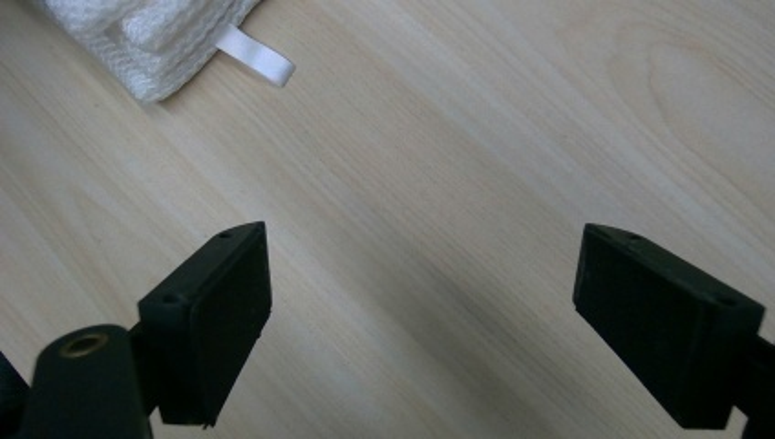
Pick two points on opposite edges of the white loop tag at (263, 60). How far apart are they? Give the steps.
Real size ≈ 3.2 cm
Edges: (223, 34), (289, 77)
Size in pixels = √((289 - 223)² + (77 - 34)²) = 79 px
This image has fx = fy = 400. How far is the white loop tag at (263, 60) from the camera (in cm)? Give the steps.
Depth = focal length · real size / size in pixels = 400 · 3.2 / 79 = 16.2 cm
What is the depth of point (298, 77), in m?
0.158
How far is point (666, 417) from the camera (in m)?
0.134
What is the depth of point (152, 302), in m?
0.063
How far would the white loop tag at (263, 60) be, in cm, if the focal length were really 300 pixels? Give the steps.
Depth = focal length · real size / size in pixels = 300 · 3.2 / 79 = 12.2 cm
